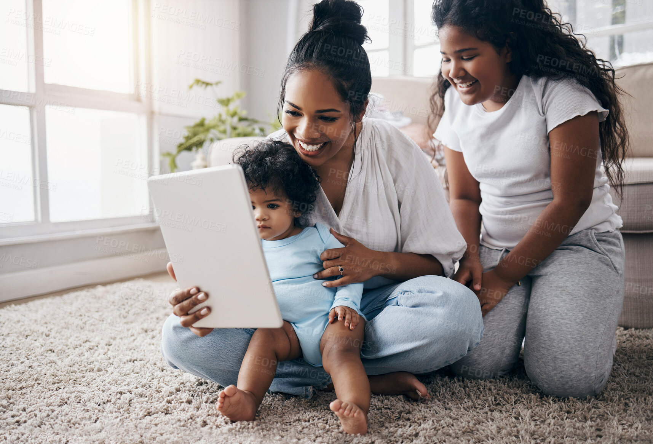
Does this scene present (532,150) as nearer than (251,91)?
Yes

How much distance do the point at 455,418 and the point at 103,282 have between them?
6.49 ft

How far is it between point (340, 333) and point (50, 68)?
2.11 meters

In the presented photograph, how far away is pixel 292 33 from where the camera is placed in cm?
340

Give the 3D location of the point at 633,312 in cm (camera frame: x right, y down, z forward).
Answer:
(99, 29, 148)

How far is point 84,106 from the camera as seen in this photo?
234cm

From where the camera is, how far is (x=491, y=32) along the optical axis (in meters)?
1.08

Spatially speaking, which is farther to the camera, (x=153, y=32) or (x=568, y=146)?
(x=153, y=32)

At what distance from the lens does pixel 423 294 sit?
38.6 inches

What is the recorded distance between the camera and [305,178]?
108 cm

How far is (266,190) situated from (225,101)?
6.27 ft

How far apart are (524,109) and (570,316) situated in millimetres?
515

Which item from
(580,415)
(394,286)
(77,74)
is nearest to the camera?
(580,415)

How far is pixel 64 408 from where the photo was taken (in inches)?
37.4

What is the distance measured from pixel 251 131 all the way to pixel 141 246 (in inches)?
37.3

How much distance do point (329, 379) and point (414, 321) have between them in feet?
0.79

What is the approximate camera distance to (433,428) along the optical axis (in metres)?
0.85

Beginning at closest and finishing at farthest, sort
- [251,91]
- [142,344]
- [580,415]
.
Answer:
[580,415], [142,344], [251,91]

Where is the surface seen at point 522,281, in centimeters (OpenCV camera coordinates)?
(51, 16, 121)

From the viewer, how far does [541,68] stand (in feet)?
3.73

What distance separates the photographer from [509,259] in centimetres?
116

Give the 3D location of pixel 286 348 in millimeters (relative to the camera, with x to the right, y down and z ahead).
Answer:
(-84, 267, 971)
